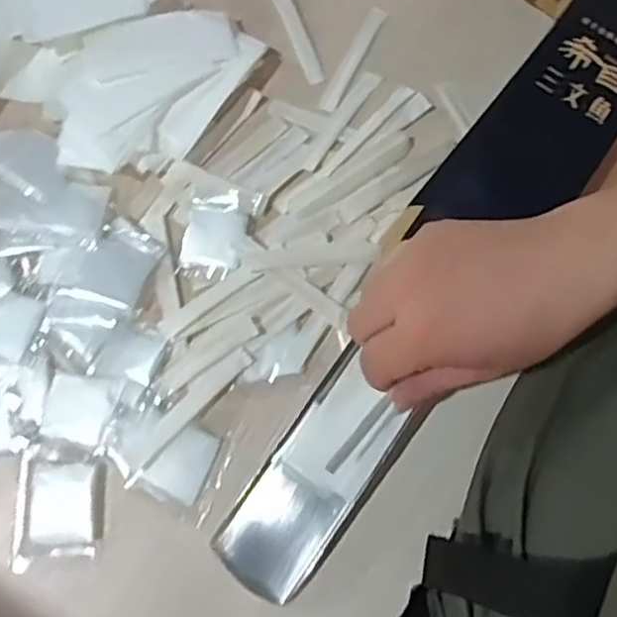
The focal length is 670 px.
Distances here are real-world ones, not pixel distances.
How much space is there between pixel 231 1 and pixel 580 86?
0.25 m

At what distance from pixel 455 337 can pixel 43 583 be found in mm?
274

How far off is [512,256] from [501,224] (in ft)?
0.09

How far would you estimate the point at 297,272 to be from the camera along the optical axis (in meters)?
0.42

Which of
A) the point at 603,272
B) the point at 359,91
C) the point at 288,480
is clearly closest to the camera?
the point at 603,272

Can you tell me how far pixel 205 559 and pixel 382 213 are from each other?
231mm

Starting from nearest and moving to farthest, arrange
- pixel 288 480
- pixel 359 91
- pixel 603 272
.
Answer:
pixel 603 272
pixel 288 480
pixel 359 91

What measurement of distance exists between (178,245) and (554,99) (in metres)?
0.26

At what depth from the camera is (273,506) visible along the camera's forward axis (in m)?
0.40

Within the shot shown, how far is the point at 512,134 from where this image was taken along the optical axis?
41.5 cm

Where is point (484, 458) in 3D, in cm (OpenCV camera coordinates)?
(10.7, 8.6, 42.1)

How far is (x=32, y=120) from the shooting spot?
1.462 feet

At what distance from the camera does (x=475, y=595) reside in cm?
34.7

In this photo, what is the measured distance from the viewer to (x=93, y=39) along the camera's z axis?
426 mm

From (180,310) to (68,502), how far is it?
12.4cm

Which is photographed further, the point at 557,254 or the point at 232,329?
the point at 232,329

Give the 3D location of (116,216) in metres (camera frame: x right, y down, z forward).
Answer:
(-0.124, -0.063, 0.433)

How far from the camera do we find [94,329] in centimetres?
42.3

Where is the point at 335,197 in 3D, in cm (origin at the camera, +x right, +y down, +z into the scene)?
(1.8, -7.6, 43.6)

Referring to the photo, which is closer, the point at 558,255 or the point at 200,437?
the point at 558,255

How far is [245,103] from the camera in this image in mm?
446

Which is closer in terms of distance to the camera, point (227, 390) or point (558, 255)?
point (558, 255)

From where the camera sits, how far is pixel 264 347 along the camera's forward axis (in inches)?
16.55
